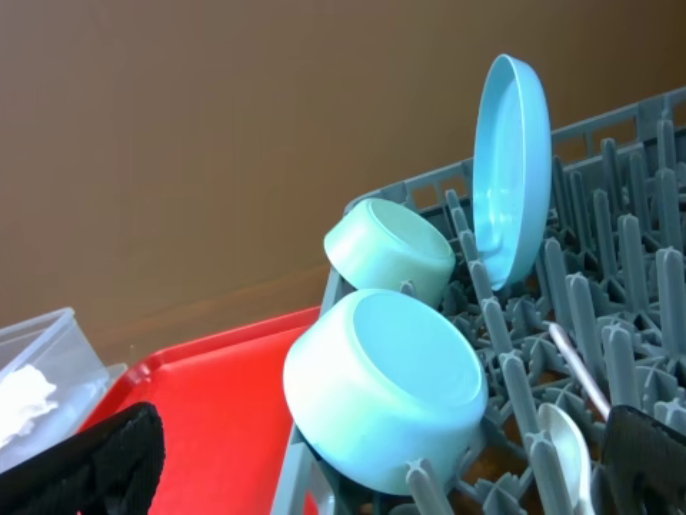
How far is the surface at x=226, y=236 from the surface at x=216, y=225? Answer in a sentence. Answer: The estimated distance from the surface at x=216, y=225 to the surface at x=226, y=236 is 2.1 centimetres.
Compute the depth of the surface at x=300, y=477 in camera coordinates. Answer in a sentence. Answer: The depth of the surface at x=300, y=477 is 20.8 centimetres.
Which of the surface at x=433, y=268 and the surface at x=80, y=465 is at the greater distance from the camera? Answer in a sentence. Answer: Comparing how far the surface at x=433, y=268 and the surface at x=80, y=465 are from the camera, the farther is the surface at x=433, y=268.
Depth ordering question: the surface at x=216, y=225 in front of the surface at x=640, y=148 relative to the camera? Reply YES or NO. Answer: NO.
what is distance of the surface at x=145, y=80 to the camera
Answer in a sentence. Answer: In this image, the depth of the surface at x=145, y=80 is roughly 57.9 centimetres.
the depth at the surface at x=226, y=236? Answer in a sentence. Answer: The surface at x=226, y=236 appears at a camera distance of 66.4 centimetres.
Tell me the distance between the surface at x=80, y=465 and the surface at x=640, y=148. Answer in a sentence. Answer: The straight-line distance between the surface at x=80, y=465 and the surface at x=640, y=148 is 53.2 centimetres.
Estimate, in the real 3D scene, the distance from the surface at x=433, y=268 to the surface at x=145, y=80. Answer in a sentence. Answer: The straight-line distance between the surface at x=433, y=268 and the surface at x=145, y=80 is 43.8 centimetres.
